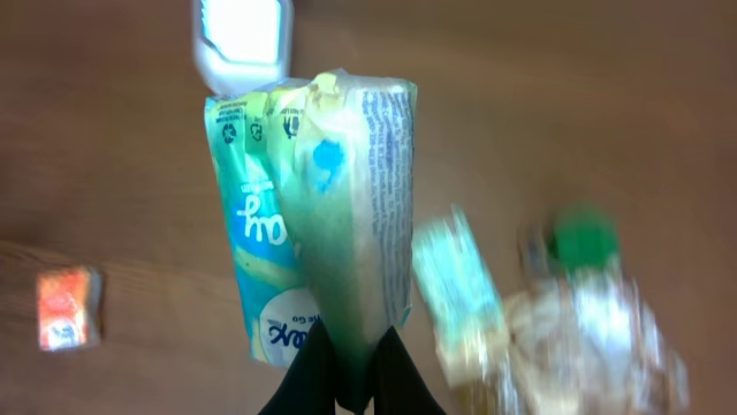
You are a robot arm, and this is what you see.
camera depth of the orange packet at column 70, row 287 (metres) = 0.383
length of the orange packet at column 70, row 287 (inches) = 3.1
